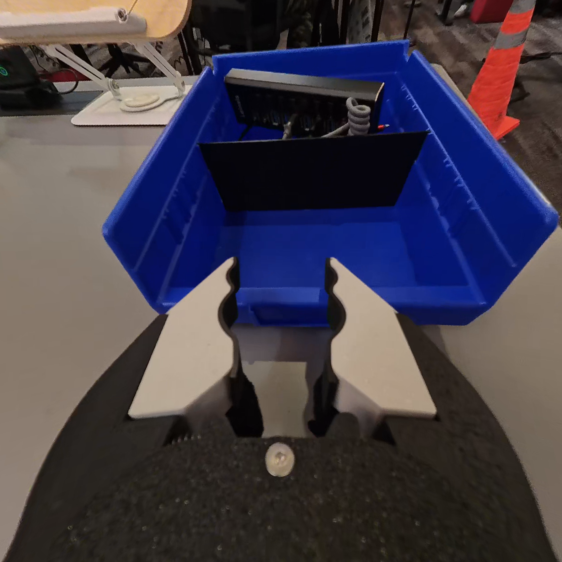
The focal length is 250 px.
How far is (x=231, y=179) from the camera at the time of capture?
25.2cm

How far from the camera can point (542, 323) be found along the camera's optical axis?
0.606 feet

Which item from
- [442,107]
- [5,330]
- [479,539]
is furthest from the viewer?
[5,330]

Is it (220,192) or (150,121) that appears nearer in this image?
(220,192)

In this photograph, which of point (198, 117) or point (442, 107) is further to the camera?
point (198, 117)

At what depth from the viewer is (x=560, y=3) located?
2.842m

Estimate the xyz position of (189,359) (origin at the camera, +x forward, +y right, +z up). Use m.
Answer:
(0.075, -0.027, -0.023)

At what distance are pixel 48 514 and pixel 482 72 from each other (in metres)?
1.982

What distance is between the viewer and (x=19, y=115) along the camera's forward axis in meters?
0.505

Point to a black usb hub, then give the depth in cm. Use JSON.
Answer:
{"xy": [303, 88], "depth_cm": 24.6}

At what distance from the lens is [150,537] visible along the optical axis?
0.040 meters

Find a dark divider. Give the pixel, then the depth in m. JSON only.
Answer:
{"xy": [309, 169], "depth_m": 0.236}

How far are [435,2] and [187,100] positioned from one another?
17.932 ft

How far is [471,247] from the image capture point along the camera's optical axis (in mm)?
156

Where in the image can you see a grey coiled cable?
[357, 115]

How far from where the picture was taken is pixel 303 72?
0.961 ft

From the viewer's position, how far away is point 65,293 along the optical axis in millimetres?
239

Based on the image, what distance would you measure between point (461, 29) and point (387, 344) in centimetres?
434.8

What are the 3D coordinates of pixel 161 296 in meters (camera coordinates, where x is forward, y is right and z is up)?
(0.165, -0.078, -0.010)

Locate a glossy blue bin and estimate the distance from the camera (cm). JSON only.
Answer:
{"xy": [147, 211], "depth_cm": 15.8}

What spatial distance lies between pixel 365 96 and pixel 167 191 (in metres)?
0.189
